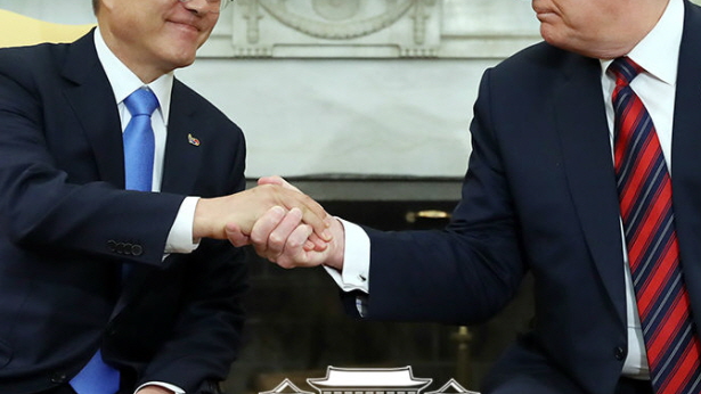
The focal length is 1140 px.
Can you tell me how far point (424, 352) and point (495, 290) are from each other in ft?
6.08

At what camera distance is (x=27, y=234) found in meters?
1.74

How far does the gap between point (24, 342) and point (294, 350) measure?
6.65ft

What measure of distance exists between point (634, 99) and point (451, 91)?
212cm

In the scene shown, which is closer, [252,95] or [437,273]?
[437,273]

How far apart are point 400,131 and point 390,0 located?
0.45m

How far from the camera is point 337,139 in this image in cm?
393

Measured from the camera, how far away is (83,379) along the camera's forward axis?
1859mm

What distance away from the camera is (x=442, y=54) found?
3904 mm

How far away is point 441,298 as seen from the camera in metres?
1.84

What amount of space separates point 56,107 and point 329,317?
76.9 inches

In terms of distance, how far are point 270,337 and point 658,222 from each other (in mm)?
2231

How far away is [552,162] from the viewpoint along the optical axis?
1.85 metres

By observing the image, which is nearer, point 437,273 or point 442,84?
point 437,273

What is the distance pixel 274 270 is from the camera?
148 inches

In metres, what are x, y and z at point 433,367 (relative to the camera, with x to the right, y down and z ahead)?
(0.27, 0.55, 3.73)

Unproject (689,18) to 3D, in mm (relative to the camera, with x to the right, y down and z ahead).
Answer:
(563, -296, 1870)

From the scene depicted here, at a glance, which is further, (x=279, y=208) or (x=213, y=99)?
(x=213, y=99)

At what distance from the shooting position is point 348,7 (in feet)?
12.8

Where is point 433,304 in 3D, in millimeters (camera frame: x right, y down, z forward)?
(134, 173, 1838)

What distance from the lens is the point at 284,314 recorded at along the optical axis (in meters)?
3.78
